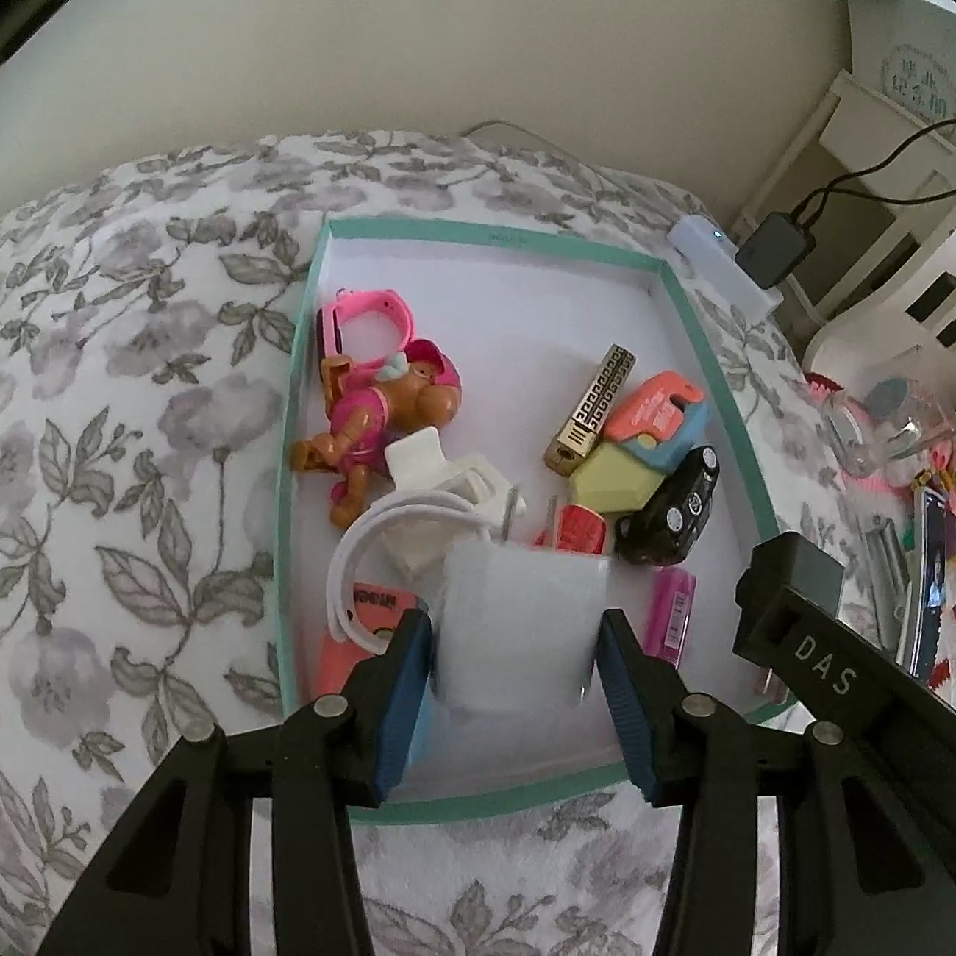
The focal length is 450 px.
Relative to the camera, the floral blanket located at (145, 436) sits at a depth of seven inches.
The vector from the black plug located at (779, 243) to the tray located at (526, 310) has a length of nine inches.
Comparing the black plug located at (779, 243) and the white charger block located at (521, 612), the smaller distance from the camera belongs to the white charger block.
